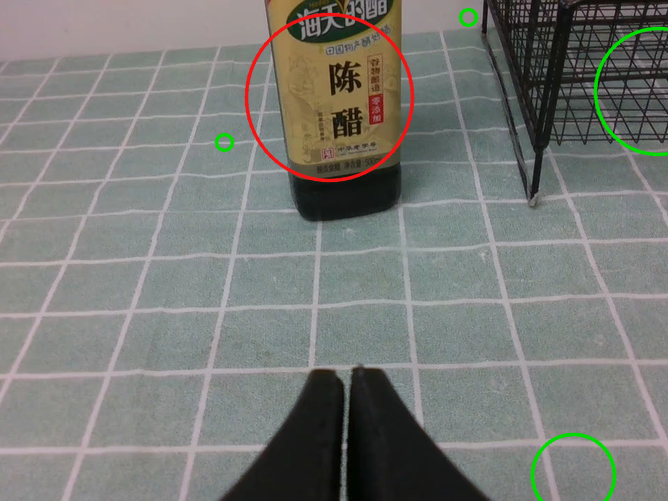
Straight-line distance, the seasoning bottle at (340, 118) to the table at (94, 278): 16 cm.
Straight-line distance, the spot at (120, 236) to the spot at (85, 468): 15 cm.
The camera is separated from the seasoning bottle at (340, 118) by 32 cm.
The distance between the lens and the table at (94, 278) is 34 cm.
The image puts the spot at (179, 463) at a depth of 26 cm.
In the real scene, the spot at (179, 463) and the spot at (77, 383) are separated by 7 cm, point to point.
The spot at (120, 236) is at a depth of 37 cm.
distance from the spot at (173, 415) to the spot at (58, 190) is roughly 20 cm
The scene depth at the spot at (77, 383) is 29 cm.
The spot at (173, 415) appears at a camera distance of 28 cm.
